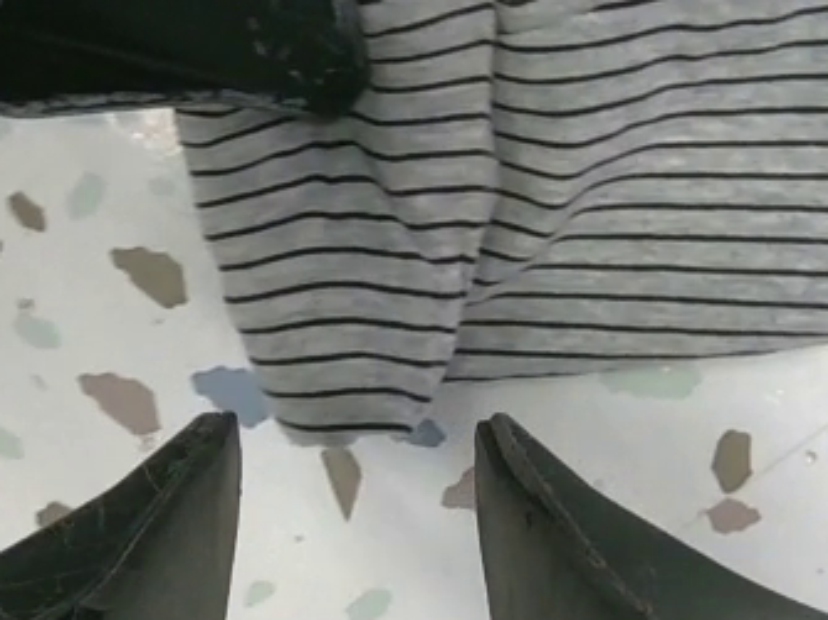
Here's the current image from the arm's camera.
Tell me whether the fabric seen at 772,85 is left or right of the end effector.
It's right for the fabric seen at 772,85.
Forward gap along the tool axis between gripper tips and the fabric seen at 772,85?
Looks like 68 mm.
